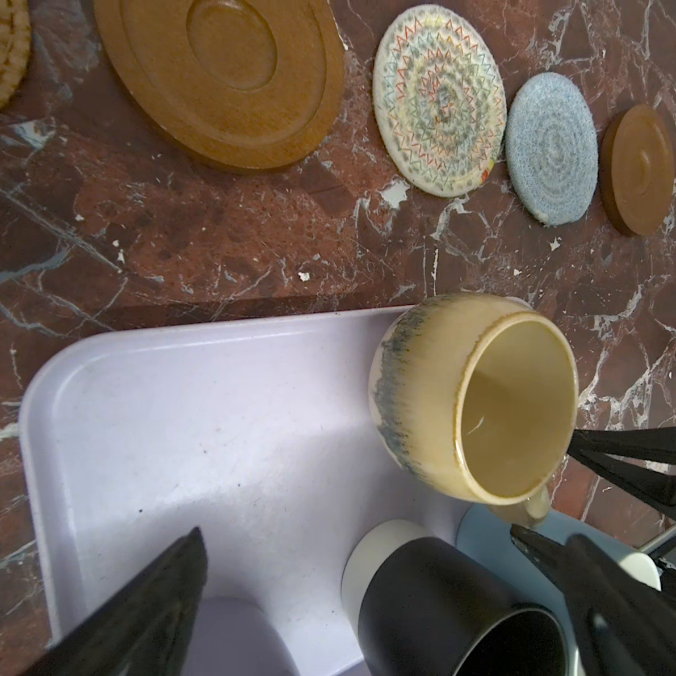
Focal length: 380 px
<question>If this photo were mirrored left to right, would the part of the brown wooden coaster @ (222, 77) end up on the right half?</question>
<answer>Yes</answer>
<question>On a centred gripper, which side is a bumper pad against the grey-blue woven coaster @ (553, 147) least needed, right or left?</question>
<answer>Left</answer>
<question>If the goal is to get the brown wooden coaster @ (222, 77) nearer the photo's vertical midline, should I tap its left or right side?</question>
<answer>Left</answer>
